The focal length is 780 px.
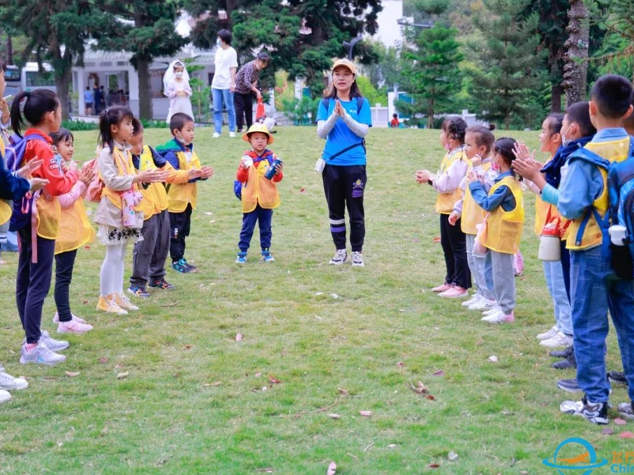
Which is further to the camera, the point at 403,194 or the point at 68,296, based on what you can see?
the point at 403,194

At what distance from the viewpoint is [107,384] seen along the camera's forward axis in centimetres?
505

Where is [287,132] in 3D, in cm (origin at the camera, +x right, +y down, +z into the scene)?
(-63, -225, 1663)

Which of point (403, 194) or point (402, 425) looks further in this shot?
point (403, 194)

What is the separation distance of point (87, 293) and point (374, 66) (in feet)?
142

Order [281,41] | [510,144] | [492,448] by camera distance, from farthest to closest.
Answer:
[281,41], [510,144], [492,448]

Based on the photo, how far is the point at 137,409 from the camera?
15.2 ft

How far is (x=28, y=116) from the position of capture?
5324 mm

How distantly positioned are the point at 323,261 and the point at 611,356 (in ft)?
12.3

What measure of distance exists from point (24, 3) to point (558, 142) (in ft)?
86.2

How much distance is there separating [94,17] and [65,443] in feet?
83.7

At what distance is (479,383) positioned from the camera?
16.3 ft

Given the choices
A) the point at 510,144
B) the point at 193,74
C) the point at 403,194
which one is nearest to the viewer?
the point at 510,144

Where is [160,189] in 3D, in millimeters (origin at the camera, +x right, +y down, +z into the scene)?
(-1448, -447, 7228)

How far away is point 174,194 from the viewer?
7.91 meters

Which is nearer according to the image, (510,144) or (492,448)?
(492,448)

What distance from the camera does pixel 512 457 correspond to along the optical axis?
3.90 m

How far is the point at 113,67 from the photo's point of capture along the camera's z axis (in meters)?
42.2

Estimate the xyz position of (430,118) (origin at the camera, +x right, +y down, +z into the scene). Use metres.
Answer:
(3.97, -4.18, 27.41)

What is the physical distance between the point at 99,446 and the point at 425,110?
24956 millimetres

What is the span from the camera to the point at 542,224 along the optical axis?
5.63 meters

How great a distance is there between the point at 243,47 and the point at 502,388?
21.0 metres

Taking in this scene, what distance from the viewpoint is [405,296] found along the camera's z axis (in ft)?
23.7
